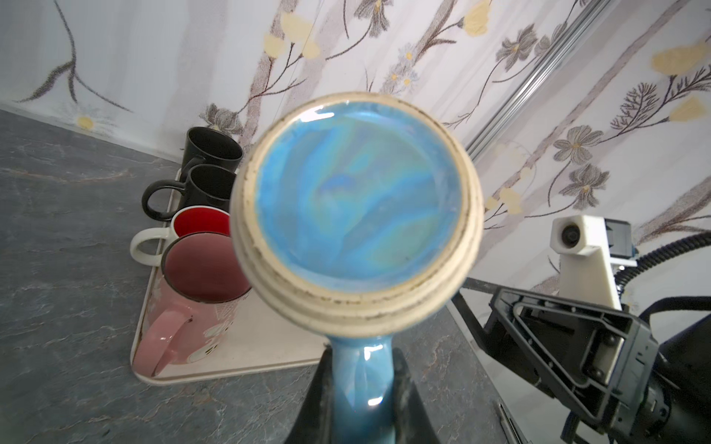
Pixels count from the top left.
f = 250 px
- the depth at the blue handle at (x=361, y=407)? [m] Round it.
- 0.07 m
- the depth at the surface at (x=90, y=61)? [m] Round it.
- 0.40 m
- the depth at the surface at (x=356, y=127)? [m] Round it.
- 0.09 m
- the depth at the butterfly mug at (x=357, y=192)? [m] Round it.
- 0.09 m
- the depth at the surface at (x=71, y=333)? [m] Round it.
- 0.25 m
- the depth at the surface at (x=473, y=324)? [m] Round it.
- 0.23 m
